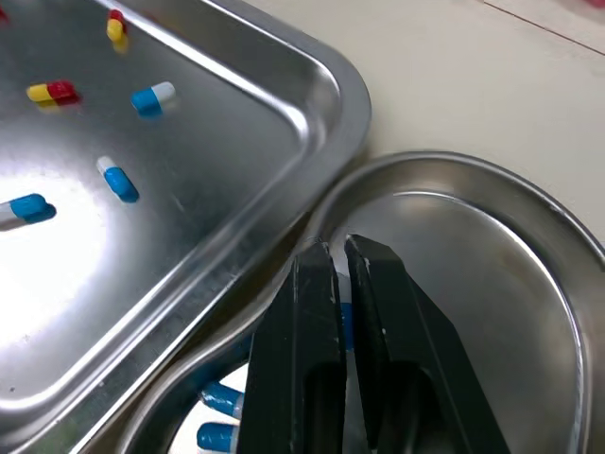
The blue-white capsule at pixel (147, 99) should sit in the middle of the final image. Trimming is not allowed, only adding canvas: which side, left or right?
left
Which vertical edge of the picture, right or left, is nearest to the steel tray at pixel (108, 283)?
left
